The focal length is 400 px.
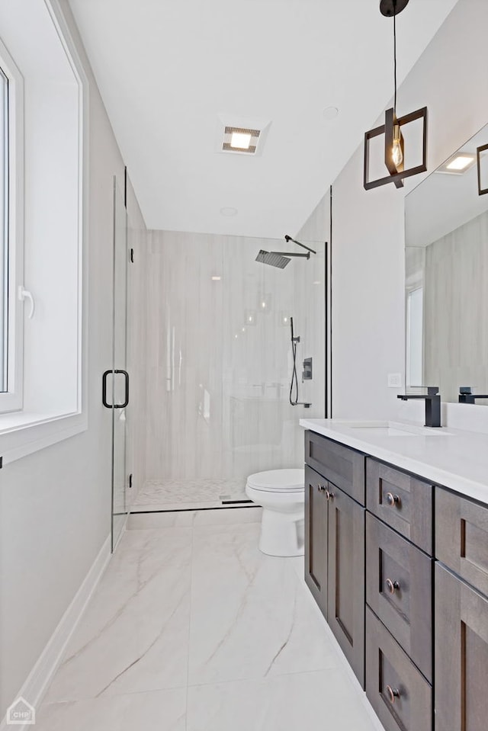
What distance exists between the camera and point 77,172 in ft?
5.31

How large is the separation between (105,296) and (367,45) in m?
1.64

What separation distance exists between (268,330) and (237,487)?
49.3 inches

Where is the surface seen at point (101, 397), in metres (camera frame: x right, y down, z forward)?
(-0.74, 0.17, 2.08)

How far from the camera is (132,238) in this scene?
9.51 ft

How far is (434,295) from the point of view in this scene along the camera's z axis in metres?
1.62

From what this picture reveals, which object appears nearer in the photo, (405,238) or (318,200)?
(405,238)

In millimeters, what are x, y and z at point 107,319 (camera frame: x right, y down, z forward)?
(-738, -252, 2154)

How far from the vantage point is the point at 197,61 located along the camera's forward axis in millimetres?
1746

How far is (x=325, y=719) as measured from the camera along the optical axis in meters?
1.20

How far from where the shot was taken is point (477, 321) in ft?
4.53

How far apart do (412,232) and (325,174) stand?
3.68 ft

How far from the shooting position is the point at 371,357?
2186 millimetres

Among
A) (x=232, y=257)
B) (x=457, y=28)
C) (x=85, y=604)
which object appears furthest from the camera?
(x=232, y=257)

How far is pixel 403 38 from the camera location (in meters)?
1.63

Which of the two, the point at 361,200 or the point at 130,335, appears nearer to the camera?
the point at 361,200

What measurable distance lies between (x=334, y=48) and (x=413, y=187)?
26.3 inches

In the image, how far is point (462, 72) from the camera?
1467 millimetres

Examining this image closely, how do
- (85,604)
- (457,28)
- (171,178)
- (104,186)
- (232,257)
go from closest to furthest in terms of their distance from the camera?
1. (457,28)
2. (85,604)
3. (104,186)
4. (171,178)
5. (232,257)

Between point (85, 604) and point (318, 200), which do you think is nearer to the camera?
point (85, 604)

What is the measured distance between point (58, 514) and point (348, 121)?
91.5 inches

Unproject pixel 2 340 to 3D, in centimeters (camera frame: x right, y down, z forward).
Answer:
(-89, -9, 147)

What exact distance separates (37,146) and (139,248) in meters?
1.65
